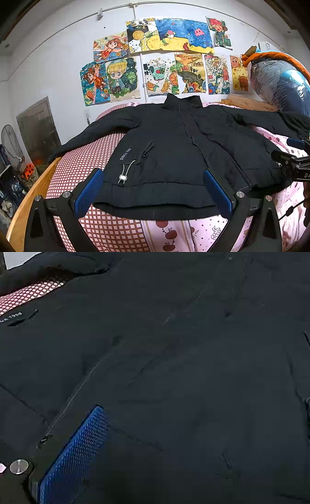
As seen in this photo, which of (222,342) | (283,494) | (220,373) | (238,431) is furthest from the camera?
(222,342)

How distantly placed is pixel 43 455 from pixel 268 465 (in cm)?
13.4

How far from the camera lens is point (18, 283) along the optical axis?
1.648ft

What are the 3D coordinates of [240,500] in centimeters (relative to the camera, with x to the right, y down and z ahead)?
(4.6, 7.5, 15.4)

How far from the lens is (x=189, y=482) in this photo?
0.17 metres

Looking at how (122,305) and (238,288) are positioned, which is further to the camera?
(238,288)

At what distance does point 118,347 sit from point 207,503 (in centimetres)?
17.1

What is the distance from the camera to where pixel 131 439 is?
0.18 meters

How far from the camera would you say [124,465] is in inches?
6.90

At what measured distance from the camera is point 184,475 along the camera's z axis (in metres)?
0.17

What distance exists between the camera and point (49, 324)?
30.7 cm

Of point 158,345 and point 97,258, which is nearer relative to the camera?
point 158,345

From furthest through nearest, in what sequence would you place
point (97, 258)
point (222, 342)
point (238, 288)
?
point (97, 258) > point (238, 288) > point (222, 342)

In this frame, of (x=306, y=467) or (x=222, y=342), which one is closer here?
(x=306, y=467)

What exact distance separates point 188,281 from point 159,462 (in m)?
0.37

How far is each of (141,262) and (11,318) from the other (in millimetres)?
287

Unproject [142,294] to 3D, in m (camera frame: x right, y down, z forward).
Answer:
(-0.022, -0.126, 0.423)

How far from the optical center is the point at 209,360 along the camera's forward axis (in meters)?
0.23

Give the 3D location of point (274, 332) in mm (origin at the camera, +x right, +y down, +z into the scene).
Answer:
(119, -44, 263)

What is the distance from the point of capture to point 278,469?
0.527ft

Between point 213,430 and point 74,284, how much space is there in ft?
1.26

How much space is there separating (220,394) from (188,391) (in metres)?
0.02

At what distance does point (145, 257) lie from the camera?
53.5 centimetres
